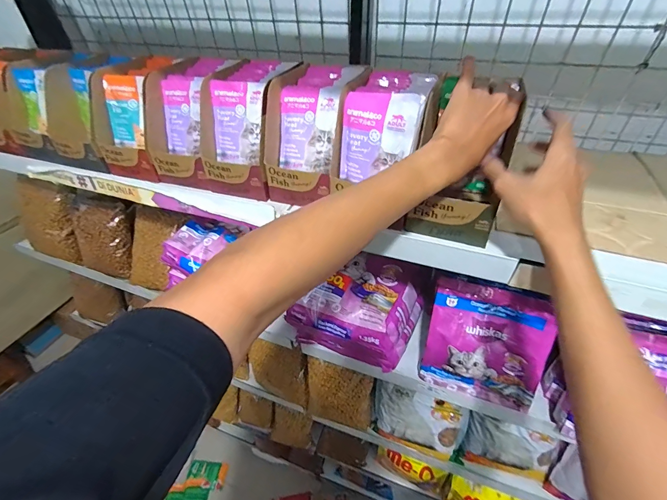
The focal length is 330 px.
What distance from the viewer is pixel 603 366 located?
9.73 inches

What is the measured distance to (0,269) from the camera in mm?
1191

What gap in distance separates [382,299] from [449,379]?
17.2 cm

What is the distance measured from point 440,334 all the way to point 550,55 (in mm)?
491

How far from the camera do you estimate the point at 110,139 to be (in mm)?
543

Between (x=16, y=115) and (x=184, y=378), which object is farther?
(x=16, y=115)

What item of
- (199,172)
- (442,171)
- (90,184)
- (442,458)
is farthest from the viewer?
(442,458)

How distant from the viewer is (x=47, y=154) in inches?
23.18

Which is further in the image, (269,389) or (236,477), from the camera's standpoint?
(236,477)

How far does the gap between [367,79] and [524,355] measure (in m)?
0.471

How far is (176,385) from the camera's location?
172 millimetres

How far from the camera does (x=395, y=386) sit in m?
0.723

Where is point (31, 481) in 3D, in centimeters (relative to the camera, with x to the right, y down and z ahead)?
(-11.5, 8.8, 12.7)

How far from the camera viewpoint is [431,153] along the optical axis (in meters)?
0.321

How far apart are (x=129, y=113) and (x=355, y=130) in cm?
38.3

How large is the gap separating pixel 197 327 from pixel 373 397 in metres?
0.692

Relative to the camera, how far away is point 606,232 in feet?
1.385

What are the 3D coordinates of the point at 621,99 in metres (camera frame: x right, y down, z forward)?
(0.482, -0.252, 0.557)

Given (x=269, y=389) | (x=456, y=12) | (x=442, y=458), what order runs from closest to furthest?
(x=456, y=12)
(x=442, y=458)
(x=269, y=389)

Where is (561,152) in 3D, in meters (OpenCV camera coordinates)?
(0.224, -0.096, 0.329)

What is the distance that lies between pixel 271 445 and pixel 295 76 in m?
1.177

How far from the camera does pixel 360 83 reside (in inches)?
17.66

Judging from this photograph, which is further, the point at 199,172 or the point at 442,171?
the point at 199,172
